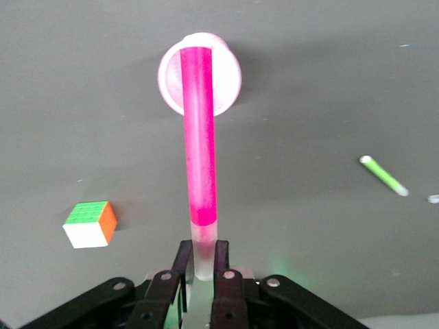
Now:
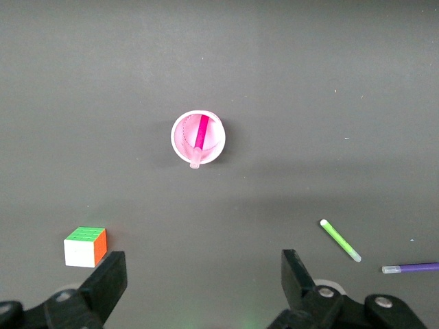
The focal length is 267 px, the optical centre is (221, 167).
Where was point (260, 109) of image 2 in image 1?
[280, 19]
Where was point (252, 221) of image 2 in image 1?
[278, 169]
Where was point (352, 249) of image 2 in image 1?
[397, 183]
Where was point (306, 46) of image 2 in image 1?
out of view
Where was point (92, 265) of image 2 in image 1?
[105, 244]
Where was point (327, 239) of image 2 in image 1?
[368, 176]
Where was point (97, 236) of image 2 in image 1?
[101, 212]
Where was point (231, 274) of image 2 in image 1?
[259, 226]
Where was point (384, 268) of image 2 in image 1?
[432, 197]
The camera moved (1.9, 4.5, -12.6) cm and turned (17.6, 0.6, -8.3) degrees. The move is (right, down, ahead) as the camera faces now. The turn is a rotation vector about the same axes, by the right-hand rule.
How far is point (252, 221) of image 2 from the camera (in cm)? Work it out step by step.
Same point in image 1: (278, 169)
Lens distortion: small
Without the rotation = (278, 169) rotated by (-17.6, -0.6, 8.3) degrees = (271, 262)
Disparity in y = 262 − 221 = 41 px
Pixels from centre = 262 − 167 = 95 px
Depth = (focal length × move down − pixels from centre × move ahead) / disparity = (267 × 4.5 − 95 × (-12.6)) / 41 = (1201.5 − (-1197)) / 41 = 2398.5 / 41 = 58.5 cm
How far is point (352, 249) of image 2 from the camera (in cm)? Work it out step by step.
Same point in image 1: (397, 183)
Lens distortion: small
Without the rotation = (397, 183) rotated by (-17.6, -0.6, 8.3) degrees = (397, 297)
Disparity in y = 297 − 249 = 48 px
Pixels from centre = 297 − 167 = 130 px
Depth = (focal length × move down − pixels from centre × move ahead) / disparity = (267 × 4.5 − 130 × (-12.6)) / 48 = (1201.5 − (-1638)) / 48 = 2839.5 / 48 = 59.2 cm
